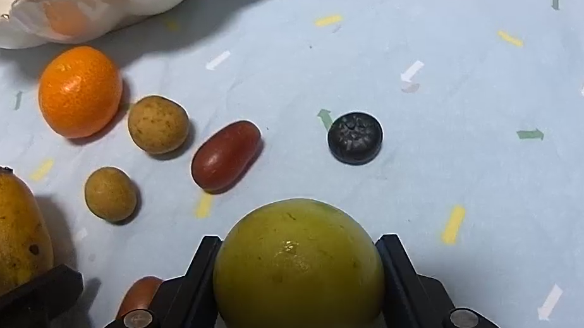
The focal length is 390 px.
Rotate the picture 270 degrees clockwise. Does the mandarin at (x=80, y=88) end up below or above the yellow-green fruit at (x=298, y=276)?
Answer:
below
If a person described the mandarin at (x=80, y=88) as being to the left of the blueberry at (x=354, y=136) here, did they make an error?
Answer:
no
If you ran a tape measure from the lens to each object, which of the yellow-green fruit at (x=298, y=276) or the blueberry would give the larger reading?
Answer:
the blueberry
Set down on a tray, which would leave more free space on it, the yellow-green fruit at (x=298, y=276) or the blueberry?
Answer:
the blueberry
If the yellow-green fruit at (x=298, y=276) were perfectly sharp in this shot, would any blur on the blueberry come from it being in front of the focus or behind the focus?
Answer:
behind the focus
